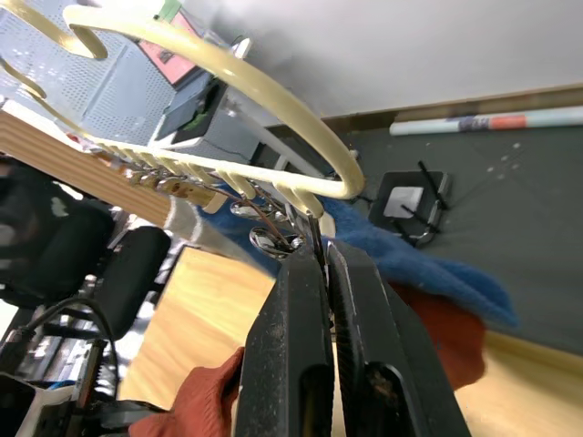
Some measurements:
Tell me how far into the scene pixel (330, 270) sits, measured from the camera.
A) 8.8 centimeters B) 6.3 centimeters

A

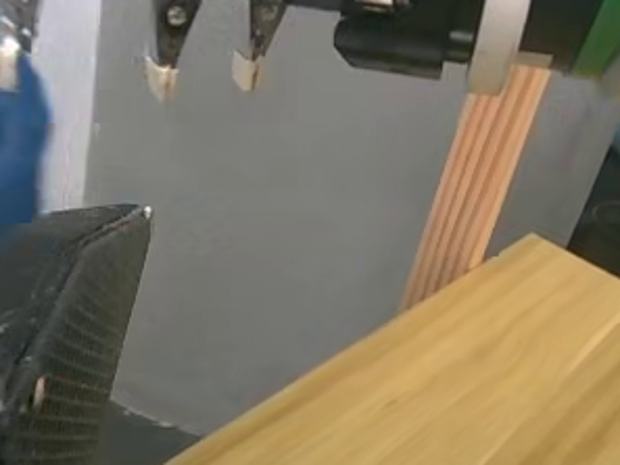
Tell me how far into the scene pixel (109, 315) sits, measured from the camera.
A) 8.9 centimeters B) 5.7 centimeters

A

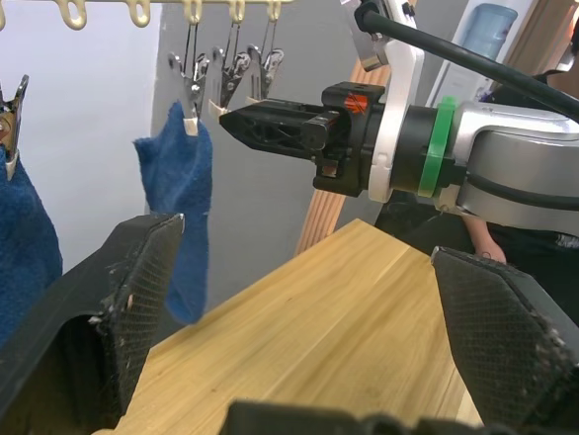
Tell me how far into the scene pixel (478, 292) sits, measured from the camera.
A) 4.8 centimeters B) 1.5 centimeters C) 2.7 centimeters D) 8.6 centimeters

D

